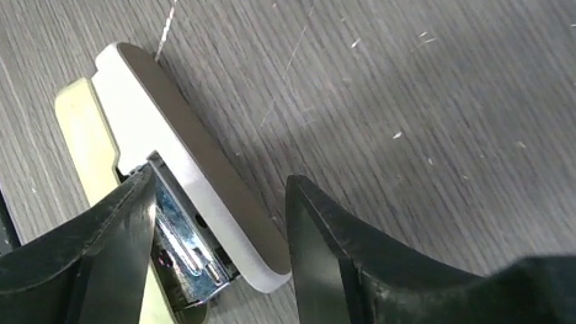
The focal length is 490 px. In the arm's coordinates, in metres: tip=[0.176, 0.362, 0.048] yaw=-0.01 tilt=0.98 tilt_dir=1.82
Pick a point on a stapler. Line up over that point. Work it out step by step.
Stapler: at (124, 120)
Going straight down, the gripper lands at: (248, 179)
Error right in the image ≈ -0.038 m
Error up in the image ≈ 0.021 m
Image right, in the arm's axes = (cos(yaw), sin(yaw)) = (cos(-0.01), sin(-0.01)) = (1.000, -0.010)
Image up, in the arm's axes = (-sin(yaw), cos(yaw)) = (0.010, 1.000)
Move = error right × image right + error up × image up = -0.038 × (1.000, -0.010) + 0.021 × (0.010, 1.000) = (-0.038, 0.021) m
Target = tip + move = (0.176, 0.362) + (-0.038, 0.021) = (0.138, 0.383) m
Length of the move = √((-0.038)² + 0.021²) = 0.043 m
Lined up to begin with (within 0.02 m)? 0.043 ≥ 0.02, so no
